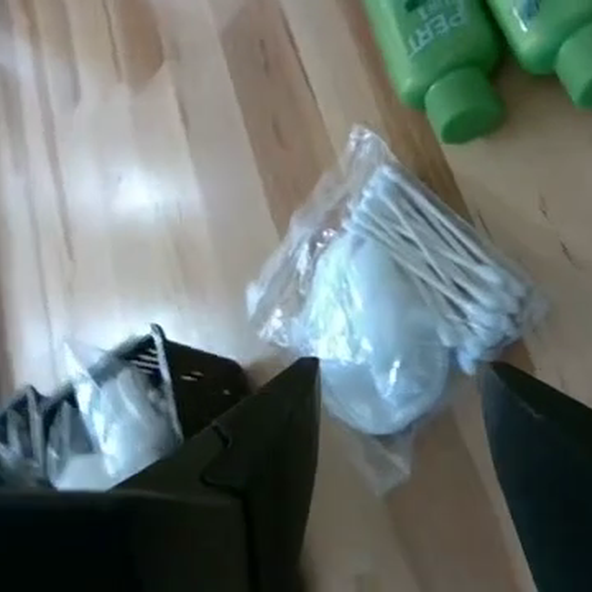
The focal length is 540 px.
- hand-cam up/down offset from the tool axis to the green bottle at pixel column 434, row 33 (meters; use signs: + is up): 0.079
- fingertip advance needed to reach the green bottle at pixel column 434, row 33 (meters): 0.103
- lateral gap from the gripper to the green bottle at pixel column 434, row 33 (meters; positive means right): 0.017
